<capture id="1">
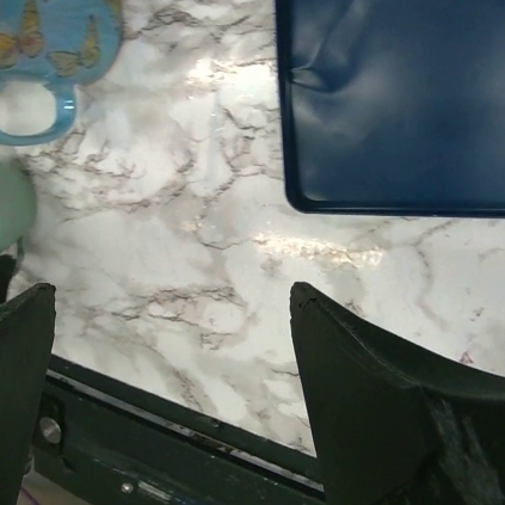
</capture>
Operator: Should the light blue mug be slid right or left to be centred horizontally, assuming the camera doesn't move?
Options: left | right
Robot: right
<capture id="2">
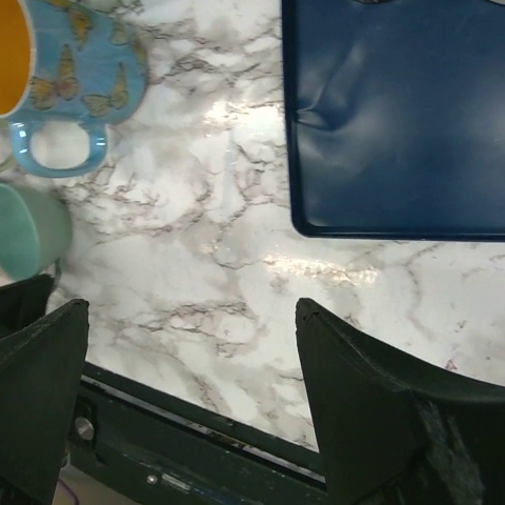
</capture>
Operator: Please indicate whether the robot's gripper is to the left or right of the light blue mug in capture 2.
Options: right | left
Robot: right
